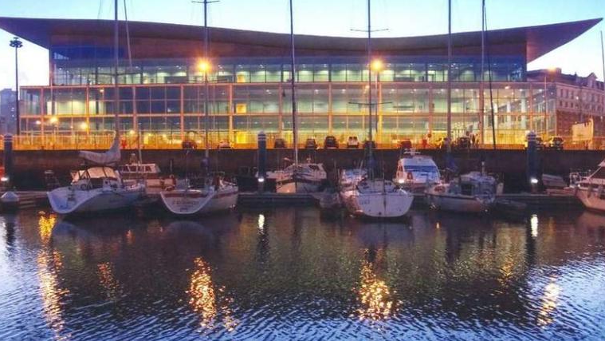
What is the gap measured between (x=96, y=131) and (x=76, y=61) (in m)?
10.5

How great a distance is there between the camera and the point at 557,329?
10.7 meters

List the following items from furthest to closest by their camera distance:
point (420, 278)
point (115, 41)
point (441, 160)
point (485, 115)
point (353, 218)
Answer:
point (485, 115) → point (441, 160) → point (115, 41) → point (353, 218) → point (420, 278)

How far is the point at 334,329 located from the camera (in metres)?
10.5

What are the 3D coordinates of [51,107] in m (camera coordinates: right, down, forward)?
(-30.56, -7.66, 64.63)

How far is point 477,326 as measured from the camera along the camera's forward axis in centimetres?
1083

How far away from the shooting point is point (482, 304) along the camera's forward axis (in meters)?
12.4

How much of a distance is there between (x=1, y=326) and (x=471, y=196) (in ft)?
81.9

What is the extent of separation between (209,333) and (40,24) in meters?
67.9

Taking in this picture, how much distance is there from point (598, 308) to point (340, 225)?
48.3ft

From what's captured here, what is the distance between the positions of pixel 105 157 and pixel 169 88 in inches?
1345

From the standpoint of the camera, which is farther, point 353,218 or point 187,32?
point 187,32

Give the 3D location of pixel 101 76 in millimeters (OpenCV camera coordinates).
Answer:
(-24424, -11430, 64712)

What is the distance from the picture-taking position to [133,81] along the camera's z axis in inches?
2577

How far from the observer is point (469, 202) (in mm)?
30160

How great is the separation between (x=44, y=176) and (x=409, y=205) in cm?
3433

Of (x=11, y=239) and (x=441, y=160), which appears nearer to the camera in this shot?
(x=11, y=239)

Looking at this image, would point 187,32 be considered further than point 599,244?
Yes

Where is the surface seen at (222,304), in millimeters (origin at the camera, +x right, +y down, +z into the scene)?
(-1837, 3086, 12227)

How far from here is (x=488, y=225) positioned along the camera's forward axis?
86.4 ft

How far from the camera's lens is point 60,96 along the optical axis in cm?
6491

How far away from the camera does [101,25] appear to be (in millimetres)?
66304

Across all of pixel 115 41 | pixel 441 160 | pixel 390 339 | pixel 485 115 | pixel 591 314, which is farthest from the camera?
pixel 485 115
